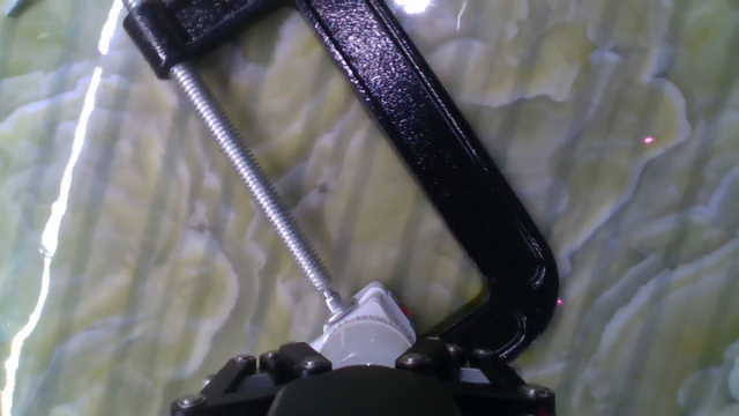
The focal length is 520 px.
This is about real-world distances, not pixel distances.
straight-line distance the spot at pixel (x=223, y=127) to the spot at pixel (x=248, y=281): 10 centimeters
direct distance the spot at pixel (x=550, y=44)–the spot at pixel (x=193, y=200): 24 centimeters
depth reading for the spot at pixel (x=16, y=257): 33 centimeters
the spot at pixel (x=605, y=224) to the spot at pixel (x=591, y=179) straight line: 3 centimeters
the spot at pixel (x=193, y=200) distance to camera: 32 centimeters
